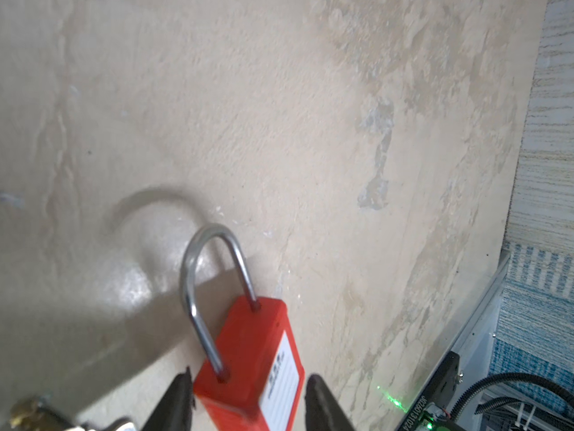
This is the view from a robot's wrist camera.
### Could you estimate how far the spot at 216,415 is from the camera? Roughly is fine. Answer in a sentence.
The camera is 9 centimeters from the spot at 216,415.

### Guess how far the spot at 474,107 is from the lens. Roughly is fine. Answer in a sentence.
I'd say 26 centimeters.

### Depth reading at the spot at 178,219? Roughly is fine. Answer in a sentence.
It's about 9 centimeters away.

